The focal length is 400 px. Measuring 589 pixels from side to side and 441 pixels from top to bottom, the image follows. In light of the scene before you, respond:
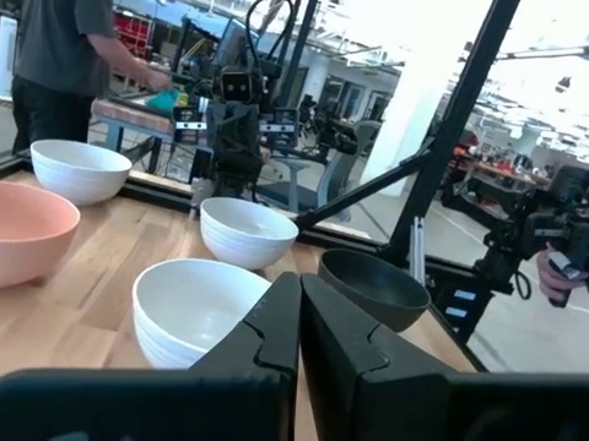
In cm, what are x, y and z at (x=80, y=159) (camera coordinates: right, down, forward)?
(-37.6, -10.6, 67.2)

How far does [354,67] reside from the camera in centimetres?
418.5

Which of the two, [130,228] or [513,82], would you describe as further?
[513,82]

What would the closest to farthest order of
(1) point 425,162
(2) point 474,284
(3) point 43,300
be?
1. (3) point 43,300
2. (1) point 425,162
3. (2) point 474,284

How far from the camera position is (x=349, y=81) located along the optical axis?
4205mm

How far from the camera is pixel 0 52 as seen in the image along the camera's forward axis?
408.4 cm

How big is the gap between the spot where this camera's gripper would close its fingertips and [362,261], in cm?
50.7

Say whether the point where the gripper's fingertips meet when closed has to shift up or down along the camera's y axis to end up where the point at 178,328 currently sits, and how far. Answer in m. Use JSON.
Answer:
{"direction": "down", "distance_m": 0.089}

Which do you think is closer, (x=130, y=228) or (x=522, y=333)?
(x=130, y=228)

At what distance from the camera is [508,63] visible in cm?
399.3

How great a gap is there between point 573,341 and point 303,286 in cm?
357.6

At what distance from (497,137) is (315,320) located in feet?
14.827

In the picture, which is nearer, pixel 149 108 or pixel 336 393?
pixel 336 393

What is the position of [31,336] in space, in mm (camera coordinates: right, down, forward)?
(-236, 104, 338)

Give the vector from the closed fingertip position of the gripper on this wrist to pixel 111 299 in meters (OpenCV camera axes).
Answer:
(-0.206, 0.068, 0.315)

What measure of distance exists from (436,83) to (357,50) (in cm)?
87.1

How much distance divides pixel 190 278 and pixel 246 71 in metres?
0.332

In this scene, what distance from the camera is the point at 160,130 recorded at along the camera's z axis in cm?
169.4

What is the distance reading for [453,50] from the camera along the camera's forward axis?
4052 mm

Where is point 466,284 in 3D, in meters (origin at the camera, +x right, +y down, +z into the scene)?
(0.369, 0.139, 0.877)

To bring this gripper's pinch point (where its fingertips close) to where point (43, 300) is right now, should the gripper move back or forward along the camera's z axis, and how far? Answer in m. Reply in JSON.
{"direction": "forward", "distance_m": 0.276}

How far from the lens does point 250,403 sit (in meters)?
0.035

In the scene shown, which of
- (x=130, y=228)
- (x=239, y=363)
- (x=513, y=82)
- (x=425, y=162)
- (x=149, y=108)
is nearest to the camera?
(x=239, y=363)

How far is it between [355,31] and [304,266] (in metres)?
4.094

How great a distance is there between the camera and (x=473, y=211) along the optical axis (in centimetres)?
99.7

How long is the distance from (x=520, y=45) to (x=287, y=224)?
439.6 centimetres

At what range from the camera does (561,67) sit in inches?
150.89
